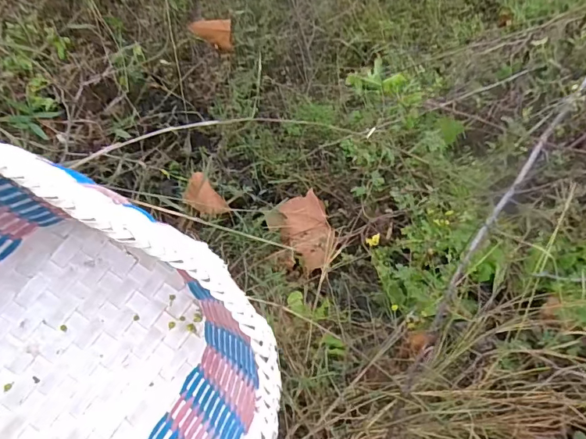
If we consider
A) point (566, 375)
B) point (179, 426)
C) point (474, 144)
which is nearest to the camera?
point (179, 426)

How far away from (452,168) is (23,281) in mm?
841

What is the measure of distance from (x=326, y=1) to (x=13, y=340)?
5.010 ft

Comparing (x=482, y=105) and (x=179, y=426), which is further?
(x=482, y=105)

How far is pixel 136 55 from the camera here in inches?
43.43

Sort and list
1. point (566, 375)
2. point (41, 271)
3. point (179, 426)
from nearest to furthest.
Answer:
1. point (179, 426)
2. point (41, 271)
3. point (566, 375)

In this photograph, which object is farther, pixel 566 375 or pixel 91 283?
pixel 566 375

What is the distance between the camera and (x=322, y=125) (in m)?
1.330

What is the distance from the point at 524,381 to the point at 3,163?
0.590 meters

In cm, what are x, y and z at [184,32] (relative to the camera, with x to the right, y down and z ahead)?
(-29.7, -51.4, 126.1)

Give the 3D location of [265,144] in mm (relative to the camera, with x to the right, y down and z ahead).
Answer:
(-74, -198, 1217)

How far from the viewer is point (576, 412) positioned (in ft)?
1.762

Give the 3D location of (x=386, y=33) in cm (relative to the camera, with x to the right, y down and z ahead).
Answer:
(33.0, -65.6, 162.1)

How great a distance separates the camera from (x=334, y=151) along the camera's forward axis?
3.979 ft

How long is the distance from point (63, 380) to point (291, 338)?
0.408 meters

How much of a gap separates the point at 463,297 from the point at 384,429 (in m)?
0.204

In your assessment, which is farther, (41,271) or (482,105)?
(482,105)

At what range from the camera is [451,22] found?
2.165 m

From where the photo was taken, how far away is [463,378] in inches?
23.42

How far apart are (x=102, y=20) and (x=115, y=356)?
0.904m

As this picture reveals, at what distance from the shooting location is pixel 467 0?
208.9 centimetres

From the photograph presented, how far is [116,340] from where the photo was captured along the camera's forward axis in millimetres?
373

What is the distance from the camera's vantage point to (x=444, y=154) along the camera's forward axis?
3.363 ft
